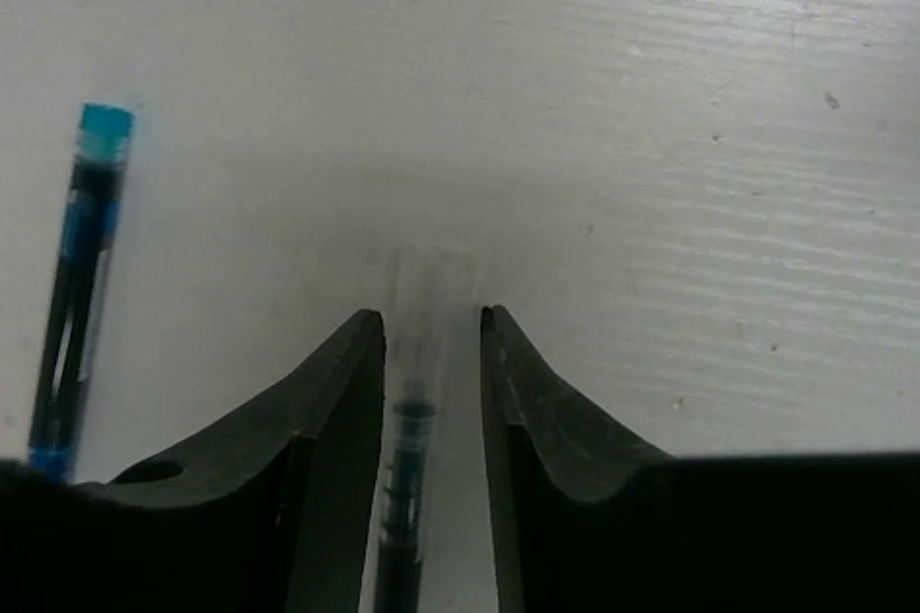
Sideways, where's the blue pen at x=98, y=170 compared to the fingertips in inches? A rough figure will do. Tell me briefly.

Approximately 3 inches to the left.

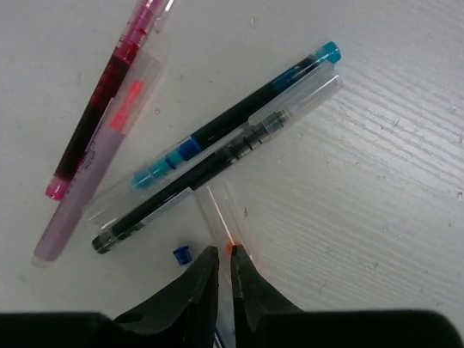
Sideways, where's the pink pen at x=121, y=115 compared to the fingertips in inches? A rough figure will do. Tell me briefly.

Approximately 2 inches to the left.

